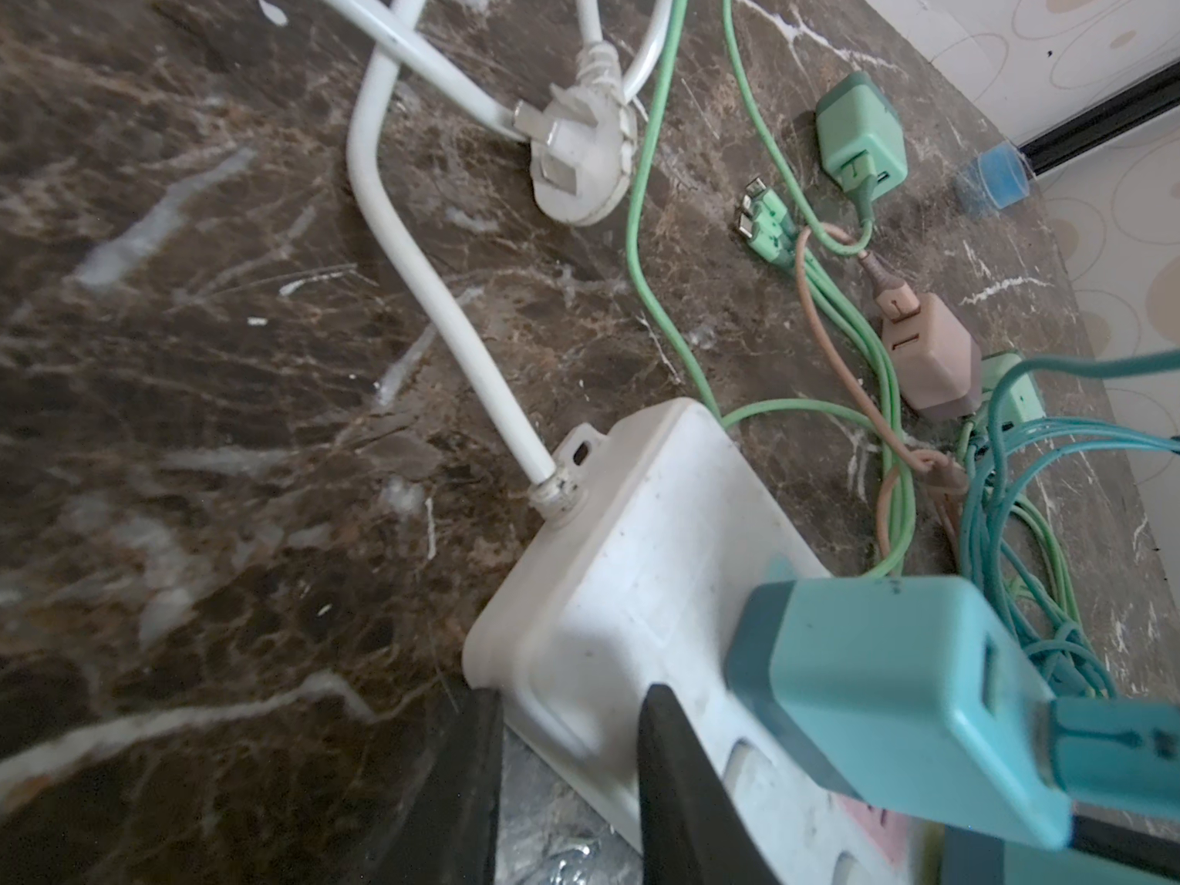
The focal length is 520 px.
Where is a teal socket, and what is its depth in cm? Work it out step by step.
Pixel: (860, 128)
Edge pixels: (824, 96), (897, 186)
Size in the image = √((897 - 824)² + (186 - 96)²) = 116 px
Actual size ≈ 5.7 cm
Distance from the camera = focal length · actual size / size in the image = 520 · 5.7 / 116 = 25.6 cm
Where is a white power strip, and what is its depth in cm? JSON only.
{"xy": [618, 604], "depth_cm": 10.0}
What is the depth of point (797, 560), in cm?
13.4
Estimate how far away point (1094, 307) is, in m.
0.59
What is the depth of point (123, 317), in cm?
9.3
